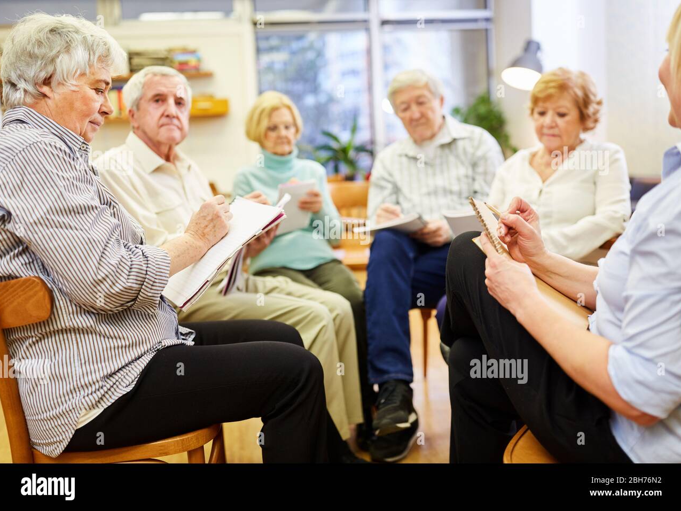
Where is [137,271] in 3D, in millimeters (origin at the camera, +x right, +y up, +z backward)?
(-377, -30, -1123)

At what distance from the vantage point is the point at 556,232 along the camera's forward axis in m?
2.04

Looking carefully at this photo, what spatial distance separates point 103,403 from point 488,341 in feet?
2.39

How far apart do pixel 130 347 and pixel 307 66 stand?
4910 millimetres

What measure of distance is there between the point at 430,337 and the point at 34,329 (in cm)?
240

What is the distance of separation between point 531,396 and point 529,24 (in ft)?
14.5

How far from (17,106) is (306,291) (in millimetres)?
1142

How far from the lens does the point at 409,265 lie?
7.31 feet

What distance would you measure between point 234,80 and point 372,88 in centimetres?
130

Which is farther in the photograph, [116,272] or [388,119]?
[388,119]

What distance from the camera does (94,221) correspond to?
1.08 meters

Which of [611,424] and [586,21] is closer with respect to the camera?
[611,424]

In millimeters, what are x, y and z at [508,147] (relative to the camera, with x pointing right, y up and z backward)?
(1432, 920, -5139)

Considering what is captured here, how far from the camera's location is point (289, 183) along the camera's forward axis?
2369mm

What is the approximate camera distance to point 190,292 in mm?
1333

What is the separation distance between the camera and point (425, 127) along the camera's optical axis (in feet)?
8.45

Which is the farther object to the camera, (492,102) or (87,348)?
(492,102)

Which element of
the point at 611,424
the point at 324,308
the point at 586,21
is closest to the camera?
the point at 611,424

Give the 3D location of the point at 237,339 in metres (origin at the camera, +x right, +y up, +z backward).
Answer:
(-0.26, -0.21, -1.52)

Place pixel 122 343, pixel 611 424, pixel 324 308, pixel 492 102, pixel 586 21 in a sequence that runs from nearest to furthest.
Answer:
pixel 611 424 → pixel 122 343 → pixel 324 308 → pixel 586 21 → pixel 492 102

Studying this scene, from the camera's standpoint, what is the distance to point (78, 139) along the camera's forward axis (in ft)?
3.83

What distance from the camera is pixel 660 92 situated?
286cm

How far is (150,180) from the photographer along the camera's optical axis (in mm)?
1876
